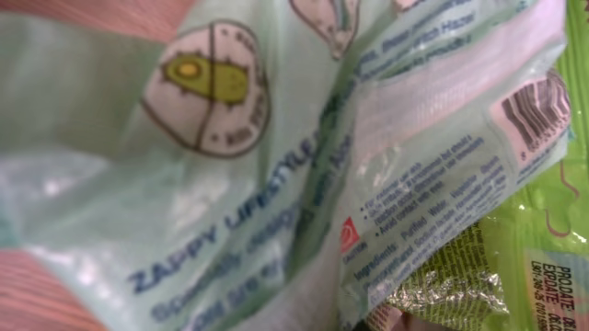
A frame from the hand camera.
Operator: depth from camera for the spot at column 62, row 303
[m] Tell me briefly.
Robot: I'd estimate 0.192 m.
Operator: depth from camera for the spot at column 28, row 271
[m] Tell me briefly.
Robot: I'd estimate 0.185 m.
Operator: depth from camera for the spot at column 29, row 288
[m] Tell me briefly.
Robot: I'd estimate 0.188 m.
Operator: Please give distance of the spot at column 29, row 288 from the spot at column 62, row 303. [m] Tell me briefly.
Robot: It's about 0.021 m.
